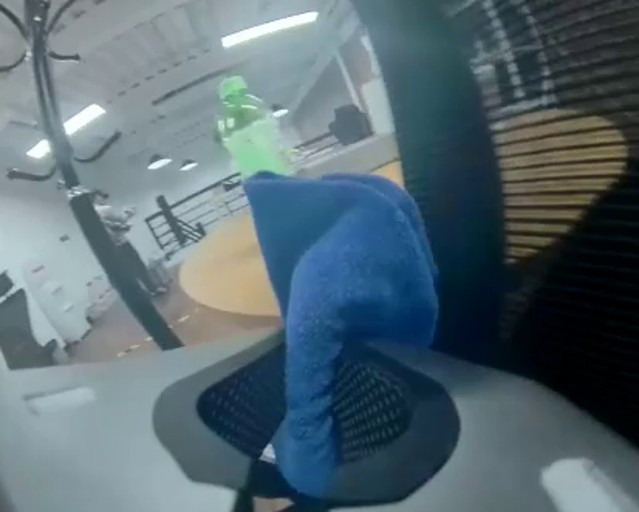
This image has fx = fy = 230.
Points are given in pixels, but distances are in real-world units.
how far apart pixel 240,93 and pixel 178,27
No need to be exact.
342 cm

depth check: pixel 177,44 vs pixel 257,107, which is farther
Pixel 177,44

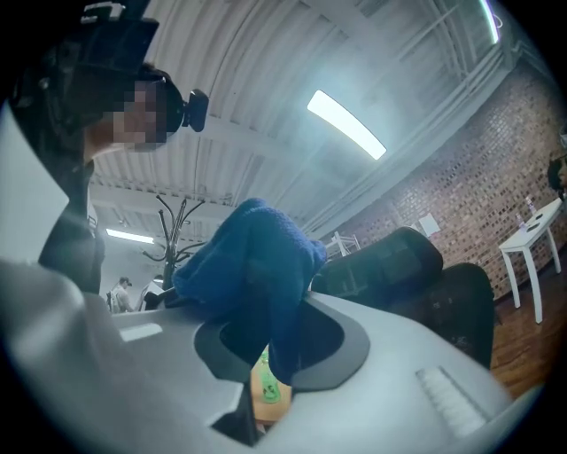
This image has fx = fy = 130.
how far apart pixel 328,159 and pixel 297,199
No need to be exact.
105 cm

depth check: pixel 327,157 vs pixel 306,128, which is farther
Pixel 327,157

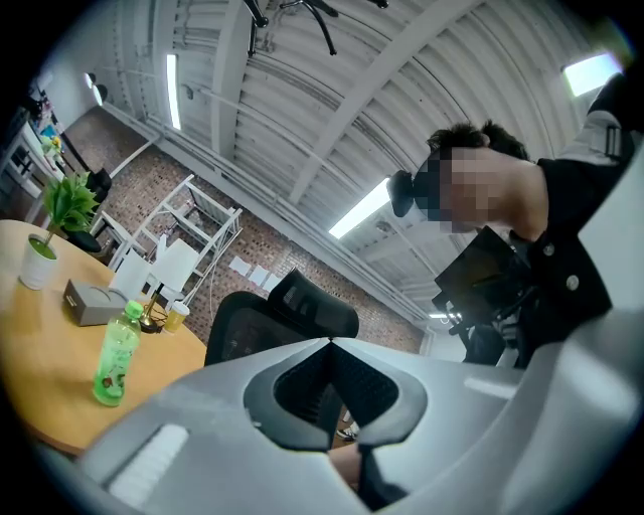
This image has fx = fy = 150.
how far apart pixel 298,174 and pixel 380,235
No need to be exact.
171 cm

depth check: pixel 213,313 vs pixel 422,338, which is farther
Pixel 422,338

